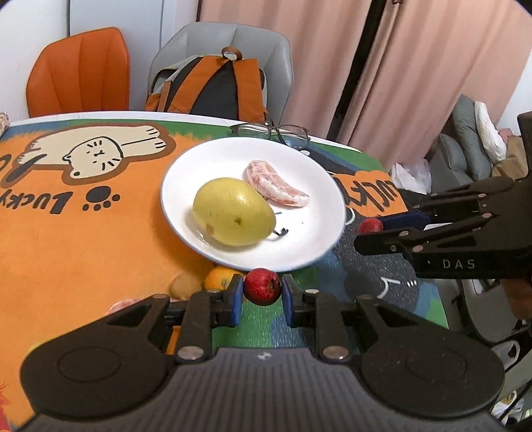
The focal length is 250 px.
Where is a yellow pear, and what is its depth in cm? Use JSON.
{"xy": [233, 210], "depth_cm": 21.5}
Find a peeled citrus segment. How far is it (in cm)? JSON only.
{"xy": [276, 187], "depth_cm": 29.1}
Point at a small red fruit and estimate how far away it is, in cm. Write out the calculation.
Location: (262, 286)
Edges: (262, 268), (262, 306)
Apparent span = 306 - 268 = 38 px
True span ~ 2.4 cm
Depth = focal length * true span / apparent span = 250 * 2.4 / 38 = 15.8 cm
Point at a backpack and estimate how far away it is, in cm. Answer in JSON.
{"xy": [213, 86], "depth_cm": 60.1}
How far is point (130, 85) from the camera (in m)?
0.793
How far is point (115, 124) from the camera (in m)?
0.383
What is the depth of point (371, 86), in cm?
127.1
